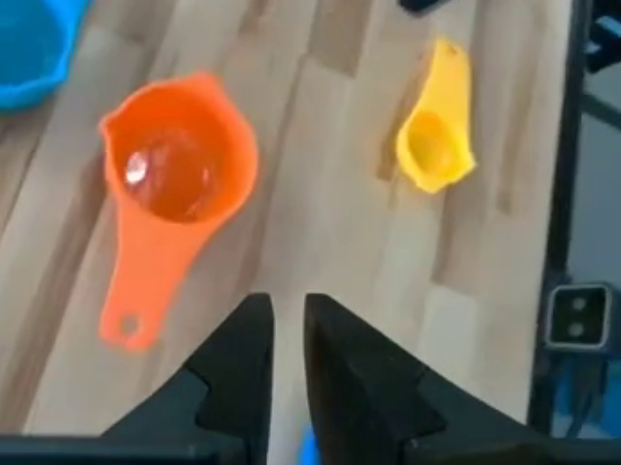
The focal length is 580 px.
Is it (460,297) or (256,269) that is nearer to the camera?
(256,269)

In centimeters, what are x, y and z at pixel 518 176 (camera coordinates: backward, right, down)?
(-46.9, 15.9, -4.4)

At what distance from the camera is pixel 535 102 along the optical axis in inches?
19.46

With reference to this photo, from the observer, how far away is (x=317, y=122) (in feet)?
1.300

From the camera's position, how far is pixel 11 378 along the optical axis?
28.5 centimetres

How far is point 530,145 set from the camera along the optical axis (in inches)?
18.96

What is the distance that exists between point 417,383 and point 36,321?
27.5 cm

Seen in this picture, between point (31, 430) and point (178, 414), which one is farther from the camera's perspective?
point (31, 430)

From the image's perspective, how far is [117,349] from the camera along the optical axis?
31.1cm

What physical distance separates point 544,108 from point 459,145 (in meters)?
0.125

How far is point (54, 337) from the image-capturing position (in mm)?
298

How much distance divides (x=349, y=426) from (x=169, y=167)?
0.930 ft

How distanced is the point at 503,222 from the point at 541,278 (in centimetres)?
5.1

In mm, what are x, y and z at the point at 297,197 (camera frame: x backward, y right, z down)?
(-379, -9, -23)

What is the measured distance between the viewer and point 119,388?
0.308 metres

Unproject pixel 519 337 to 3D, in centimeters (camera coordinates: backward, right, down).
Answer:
(-44.0, 14.9, 7.6)

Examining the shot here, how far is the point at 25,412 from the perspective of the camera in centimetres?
28.5

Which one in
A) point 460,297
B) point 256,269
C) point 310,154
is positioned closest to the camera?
point 256,269

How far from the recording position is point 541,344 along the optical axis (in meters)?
0.442

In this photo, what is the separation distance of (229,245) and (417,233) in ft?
0.457

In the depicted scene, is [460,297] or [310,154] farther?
[460,297]

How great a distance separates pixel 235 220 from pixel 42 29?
15.7 centimetres

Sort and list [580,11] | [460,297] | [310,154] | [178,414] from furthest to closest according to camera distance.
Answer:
[580,11] > [460,297] > [310,154] > [178,414]
